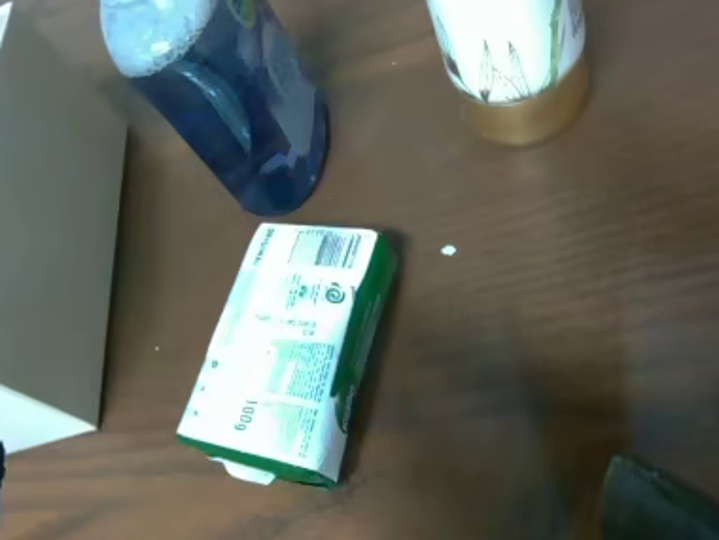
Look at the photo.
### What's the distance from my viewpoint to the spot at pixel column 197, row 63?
21.4 cm

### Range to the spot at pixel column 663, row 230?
21.1 cm

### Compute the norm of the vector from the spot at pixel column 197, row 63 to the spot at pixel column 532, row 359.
15.3 cm

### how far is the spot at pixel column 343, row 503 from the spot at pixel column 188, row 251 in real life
14.3 cm

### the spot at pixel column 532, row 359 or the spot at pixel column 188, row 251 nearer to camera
the spot at pixel column 532, row 359

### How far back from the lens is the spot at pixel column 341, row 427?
19.7 cm

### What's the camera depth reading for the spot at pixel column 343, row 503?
20.2 cm

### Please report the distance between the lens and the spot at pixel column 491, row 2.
19.5 cm

